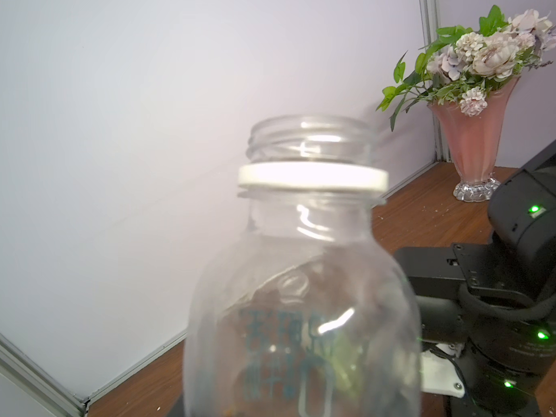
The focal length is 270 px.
What's the difference between how far the surface at column 355, row 84 is and how far the surface at column 111, row 53 is from the camera, in mm? Format: JSON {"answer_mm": 211}
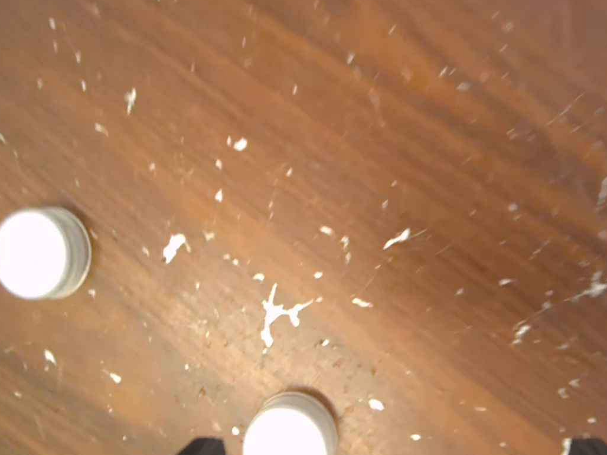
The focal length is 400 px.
What's the difference between how far the surface at column 94, row 19 is and how far the surface at column 469, row 126 is from the camera, in mm? Format: JSON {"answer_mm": 51}
